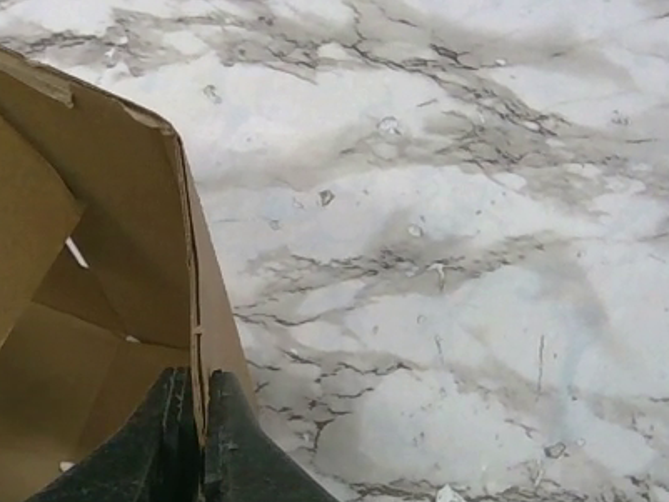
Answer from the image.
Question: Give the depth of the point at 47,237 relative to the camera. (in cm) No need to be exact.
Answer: 17cm

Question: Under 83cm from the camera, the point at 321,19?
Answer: Yes

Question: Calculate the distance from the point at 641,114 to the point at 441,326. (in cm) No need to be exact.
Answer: 13cm

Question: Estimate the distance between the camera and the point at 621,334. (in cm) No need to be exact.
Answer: 30cm

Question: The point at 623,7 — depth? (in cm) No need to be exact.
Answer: 36cm

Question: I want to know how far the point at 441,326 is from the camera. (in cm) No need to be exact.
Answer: 30cm

